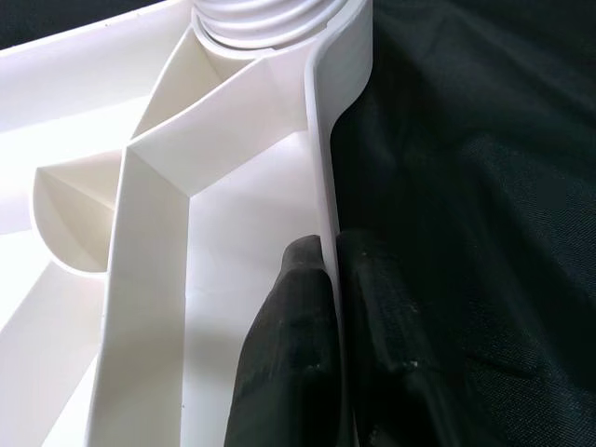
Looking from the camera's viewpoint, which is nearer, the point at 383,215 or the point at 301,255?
the point at 301,255

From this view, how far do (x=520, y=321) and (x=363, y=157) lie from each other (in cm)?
6.0

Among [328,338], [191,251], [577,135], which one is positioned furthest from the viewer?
[191,251]

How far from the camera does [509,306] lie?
89 mm

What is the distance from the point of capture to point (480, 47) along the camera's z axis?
11.8 centimetres

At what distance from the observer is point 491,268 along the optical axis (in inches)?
3.67

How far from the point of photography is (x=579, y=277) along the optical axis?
0.086m

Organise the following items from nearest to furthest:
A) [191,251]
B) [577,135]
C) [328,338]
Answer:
1. [328,338]
2. [577,135]
3. [191,251]

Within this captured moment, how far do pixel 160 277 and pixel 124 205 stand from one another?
2.5 centimetres

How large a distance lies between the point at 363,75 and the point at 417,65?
0.060 ft

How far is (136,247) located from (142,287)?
1.3cm

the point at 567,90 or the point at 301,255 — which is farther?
the point at 567,90

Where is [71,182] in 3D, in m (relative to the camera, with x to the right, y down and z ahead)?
(-0.087, -0.015, 0.141)

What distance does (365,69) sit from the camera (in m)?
0.120

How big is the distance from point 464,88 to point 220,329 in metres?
0.106

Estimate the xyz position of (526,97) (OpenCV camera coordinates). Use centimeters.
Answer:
(6.4, -3.6, 10.7)

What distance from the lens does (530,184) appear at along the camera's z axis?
97 millimetres

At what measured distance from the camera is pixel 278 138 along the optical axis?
139 mm

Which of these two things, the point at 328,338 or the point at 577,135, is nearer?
the point at 328,338

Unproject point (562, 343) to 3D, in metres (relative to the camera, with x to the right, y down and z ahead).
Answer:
(0.058, 0.027, 0.083)

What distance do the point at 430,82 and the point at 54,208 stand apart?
0.135m

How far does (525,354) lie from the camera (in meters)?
0.084

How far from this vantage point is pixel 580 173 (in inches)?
3.72
